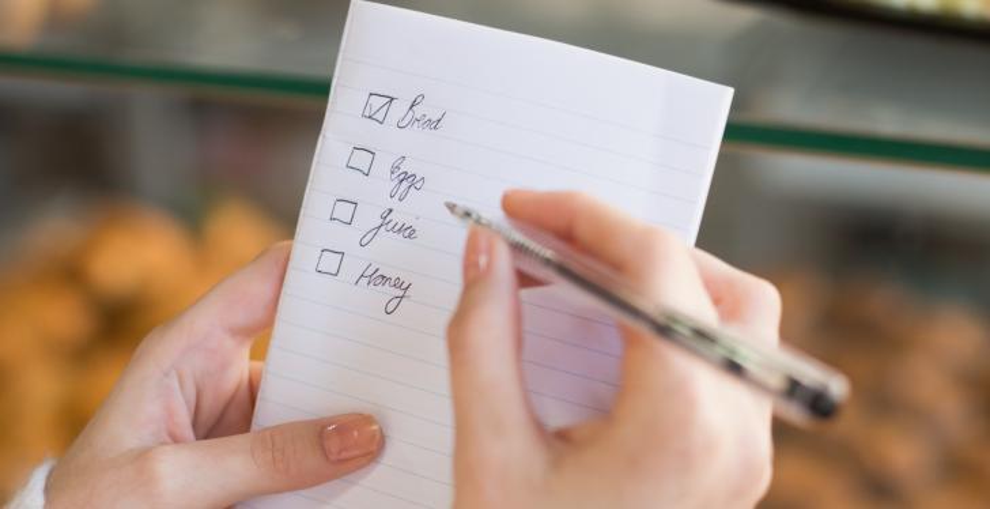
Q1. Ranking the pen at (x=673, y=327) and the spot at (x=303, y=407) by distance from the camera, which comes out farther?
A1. spot at (x=303, y=407)

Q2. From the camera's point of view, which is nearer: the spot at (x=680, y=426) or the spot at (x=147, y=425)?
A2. spot at (x=680, y=426)

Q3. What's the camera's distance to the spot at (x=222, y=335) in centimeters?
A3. 67.2

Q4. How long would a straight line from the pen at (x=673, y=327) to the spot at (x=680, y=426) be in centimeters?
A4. 3.5

